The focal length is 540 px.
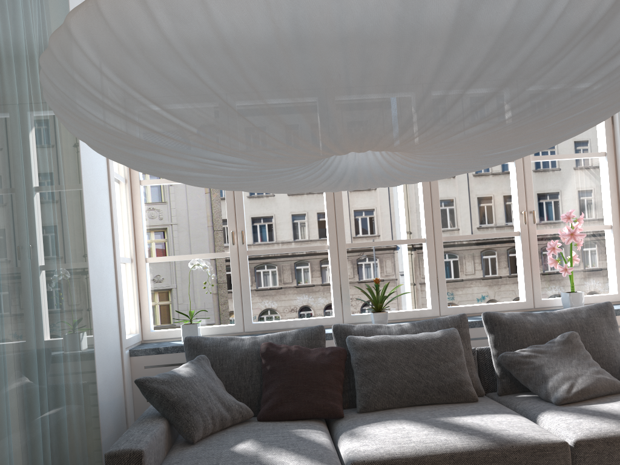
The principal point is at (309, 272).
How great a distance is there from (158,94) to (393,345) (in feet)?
7.55

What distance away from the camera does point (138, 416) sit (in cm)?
331

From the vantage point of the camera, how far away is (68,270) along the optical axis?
2.41 metres

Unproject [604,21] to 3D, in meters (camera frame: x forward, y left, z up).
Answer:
(0.82, -0.45, 0.39)

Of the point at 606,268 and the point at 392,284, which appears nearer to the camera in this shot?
the point at 606,268

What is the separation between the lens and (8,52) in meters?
1.99

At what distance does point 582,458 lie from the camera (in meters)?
2.26

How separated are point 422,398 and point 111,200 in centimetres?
209

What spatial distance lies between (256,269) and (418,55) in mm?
59745

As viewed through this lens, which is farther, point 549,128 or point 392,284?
point 392,284

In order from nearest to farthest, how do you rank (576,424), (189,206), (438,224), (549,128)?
1. (549,128)
2. (576,424)
3. (438,224)
4. (189,206)

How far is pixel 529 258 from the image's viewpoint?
12.6 ft

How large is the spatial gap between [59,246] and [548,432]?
2.30 m

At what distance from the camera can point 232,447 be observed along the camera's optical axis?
7.86ft

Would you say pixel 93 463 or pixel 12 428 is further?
pixel 93 463

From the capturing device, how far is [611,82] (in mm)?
1002

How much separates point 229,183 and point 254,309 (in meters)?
59.0

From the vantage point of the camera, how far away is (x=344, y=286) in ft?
12.2

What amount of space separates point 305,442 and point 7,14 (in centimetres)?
209

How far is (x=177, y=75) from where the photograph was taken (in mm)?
859

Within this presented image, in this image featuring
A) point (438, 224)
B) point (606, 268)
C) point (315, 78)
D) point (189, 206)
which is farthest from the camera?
point (189, 206)

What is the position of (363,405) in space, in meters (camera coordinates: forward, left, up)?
(2.82, -0.28, -0.70)

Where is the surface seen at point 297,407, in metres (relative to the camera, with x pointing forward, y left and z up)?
(2.78, 0.06, -0.70)
